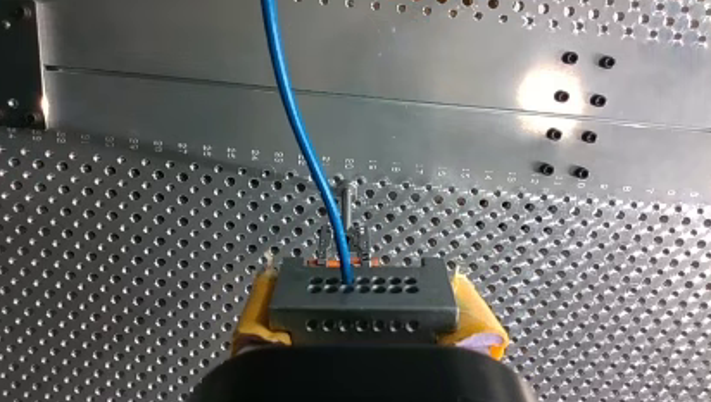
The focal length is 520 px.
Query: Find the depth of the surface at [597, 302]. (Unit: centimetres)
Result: Roughly 48.0 centimetres from the viewpoint.
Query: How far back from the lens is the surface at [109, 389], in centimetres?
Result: The depth is 49.9 centimetres.
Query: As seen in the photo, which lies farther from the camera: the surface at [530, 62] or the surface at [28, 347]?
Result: That would be the surface at [28, 347].
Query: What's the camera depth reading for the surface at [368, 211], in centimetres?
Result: That's 45.4 centimetres.
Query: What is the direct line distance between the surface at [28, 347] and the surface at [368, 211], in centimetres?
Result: roughly 34.5 centimetres
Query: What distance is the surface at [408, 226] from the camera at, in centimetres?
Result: About 45.8 centimetres from the camera.
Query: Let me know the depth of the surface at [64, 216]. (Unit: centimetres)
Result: It's roughly 45.1 centimetres from the lens.
